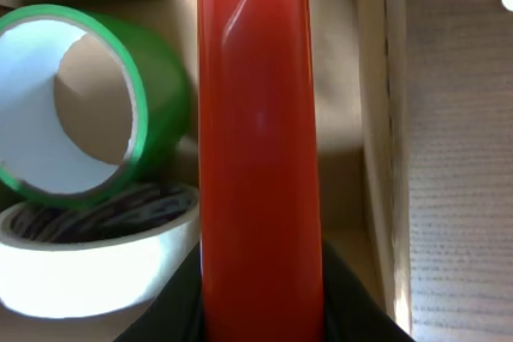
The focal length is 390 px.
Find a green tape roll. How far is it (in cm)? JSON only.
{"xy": [36, 159], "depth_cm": 19.3}
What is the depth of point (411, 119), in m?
0.195
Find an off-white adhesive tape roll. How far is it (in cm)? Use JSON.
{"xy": [84, 263], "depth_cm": 13.4}
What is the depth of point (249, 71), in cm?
7.2
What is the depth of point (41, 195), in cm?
17.6
